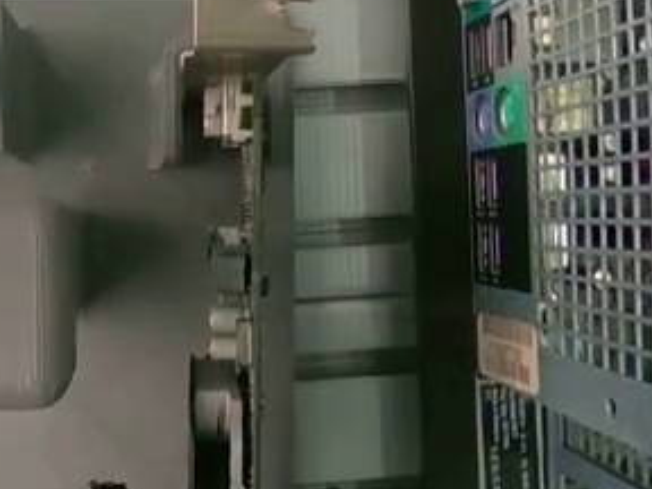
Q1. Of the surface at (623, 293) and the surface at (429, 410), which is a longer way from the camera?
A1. the surface at (429, 410)

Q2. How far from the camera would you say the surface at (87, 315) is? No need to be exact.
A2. 25 cm

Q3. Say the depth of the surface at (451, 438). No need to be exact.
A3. 27 cm

